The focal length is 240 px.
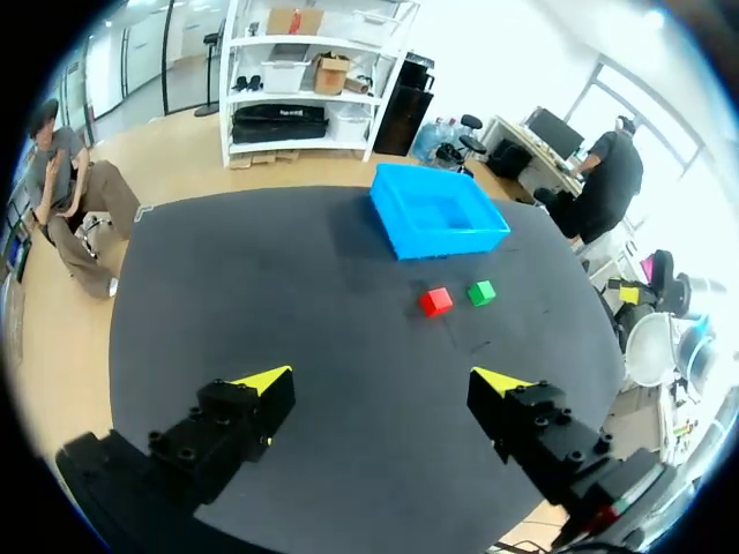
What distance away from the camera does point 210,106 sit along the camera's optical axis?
5.478ft

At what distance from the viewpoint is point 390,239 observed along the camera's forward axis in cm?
38.7

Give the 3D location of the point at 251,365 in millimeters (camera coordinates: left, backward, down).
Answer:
(142, -229, 91)

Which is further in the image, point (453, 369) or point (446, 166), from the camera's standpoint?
point (446, 166)

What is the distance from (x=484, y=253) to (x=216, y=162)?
1.90 metres

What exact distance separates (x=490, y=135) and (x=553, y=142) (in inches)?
29.74

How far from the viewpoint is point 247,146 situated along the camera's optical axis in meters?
1.30

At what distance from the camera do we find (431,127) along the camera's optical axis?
1.84 m

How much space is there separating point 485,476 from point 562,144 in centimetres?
279.7

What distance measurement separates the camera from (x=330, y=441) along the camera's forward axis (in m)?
0.21

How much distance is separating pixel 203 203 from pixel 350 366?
0.36 meters

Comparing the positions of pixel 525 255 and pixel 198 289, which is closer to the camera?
pixel 198 289

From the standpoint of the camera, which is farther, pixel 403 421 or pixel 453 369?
pixel 453 369

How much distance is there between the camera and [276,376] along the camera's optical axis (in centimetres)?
8.9

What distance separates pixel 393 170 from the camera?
39.6 cm

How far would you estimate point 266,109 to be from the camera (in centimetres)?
126.8

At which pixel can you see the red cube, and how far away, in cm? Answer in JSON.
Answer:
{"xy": [437, 301], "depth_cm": 31.8}

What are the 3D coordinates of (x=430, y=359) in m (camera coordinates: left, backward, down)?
(-0.065, -0.301, 0.100)
